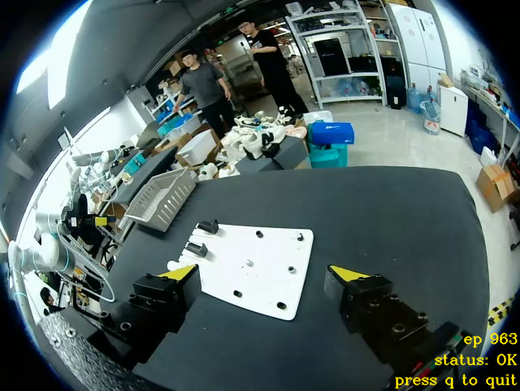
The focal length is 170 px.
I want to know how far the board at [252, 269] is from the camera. roughly 11 inches
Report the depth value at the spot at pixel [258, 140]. roughly 31 inches
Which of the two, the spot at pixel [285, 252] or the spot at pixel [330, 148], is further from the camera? the spot at pixel [330, 148]
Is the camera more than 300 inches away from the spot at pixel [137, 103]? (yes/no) no
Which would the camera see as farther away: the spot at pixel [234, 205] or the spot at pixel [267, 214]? the spot at pixel [234, 205]
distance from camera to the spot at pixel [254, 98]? roughly 179 inches
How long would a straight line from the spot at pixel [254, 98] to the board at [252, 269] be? roughly 214 inches
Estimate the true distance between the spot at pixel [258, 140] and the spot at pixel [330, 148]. roughly 27 inches
